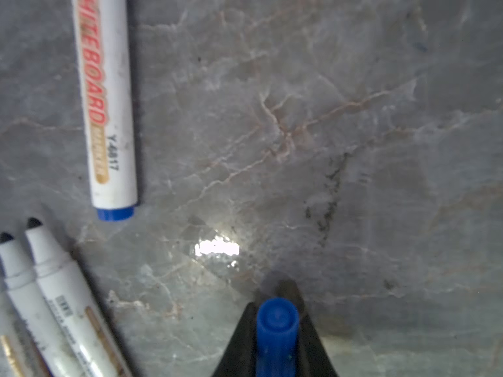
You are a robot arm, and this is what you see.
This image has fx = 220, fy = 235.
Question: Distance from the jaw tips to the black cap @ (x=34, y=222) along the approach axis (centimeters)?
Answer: 1.6 centimeters

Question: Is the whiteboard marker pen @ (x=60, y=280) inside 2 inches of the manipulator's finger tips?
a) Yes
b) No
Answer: b

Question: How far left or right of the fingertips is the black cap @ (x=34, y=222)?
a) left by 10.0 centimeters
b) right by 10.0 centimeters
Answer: a

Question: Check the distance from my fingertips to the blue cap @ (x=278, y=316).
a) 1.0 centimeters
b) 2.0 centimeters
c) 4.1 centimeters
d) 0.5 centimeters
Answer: b

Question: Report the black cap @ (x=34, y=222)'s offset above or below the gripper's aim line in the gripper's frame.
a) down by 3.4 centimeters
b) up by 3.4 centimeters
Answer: b

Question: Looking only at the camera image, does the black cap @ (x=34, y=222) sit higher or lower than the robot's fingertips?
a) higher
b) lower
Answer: a

